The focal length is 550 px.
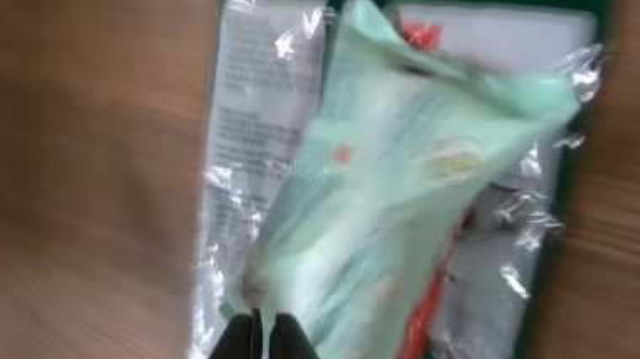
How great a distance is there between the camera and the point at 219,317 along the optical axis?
9.36 inches

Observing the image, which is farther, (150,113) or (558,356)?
(150,113)

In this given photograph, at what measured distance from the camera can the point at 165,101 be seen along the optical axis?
25.0cm

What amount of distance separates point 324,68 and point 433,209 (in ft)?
0.203

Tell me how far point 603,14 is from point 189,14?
160 millimetres

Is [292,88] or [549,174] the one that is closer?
[549,174]

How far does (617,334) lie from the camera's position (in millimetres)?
177

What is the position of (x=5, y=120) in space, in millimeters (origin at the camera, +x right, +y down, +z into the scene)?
(-195, -36, 319)

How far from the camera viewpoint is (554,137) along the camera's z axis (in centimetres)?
16.9

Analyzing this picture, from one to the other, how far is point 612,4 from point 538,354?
111 mm

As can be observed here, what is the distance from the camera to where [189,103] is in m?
0.243

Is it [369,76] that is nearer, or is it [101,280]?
[369,76]

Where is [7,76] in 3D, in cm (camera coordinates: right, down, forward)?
(-19.0, -6.2, 31.1)

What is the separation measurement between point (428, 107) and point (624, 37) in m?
0.057

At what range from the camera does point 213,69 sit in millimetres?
233

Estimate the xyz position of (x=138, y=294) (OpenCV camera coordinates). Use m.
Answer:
(-0.095, 0.060, 0.283)

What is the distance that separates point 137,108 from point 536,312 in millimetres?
191

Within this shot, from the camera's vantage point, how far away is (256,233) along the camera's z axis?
0.721 ft

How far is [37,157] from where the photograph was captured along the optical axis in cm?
30.8

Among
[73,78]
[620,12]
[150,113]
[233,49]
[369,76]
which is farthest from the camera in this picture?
[73,78]

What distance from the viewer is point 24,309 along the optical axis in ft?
1.123

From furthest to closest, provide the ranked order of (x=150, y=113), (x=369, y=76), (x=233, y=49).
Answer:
(x=150, y=113), (x=233, y=49), (x=369, y=76)

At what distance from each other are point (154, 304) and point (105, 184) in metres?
0.068
